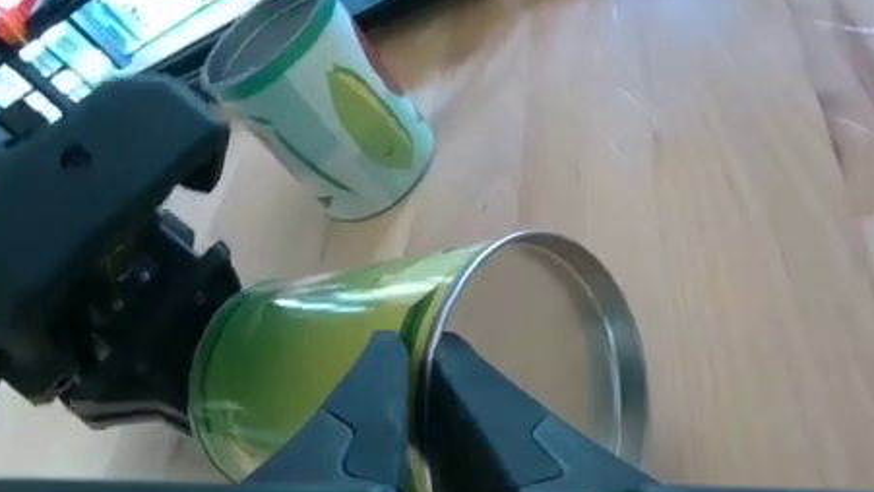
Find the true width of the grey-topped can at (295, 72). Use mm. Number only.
57
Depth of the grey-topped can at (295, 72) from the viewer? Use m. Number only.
0.230
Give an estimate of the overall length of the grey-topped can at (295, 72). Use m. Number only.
0.100
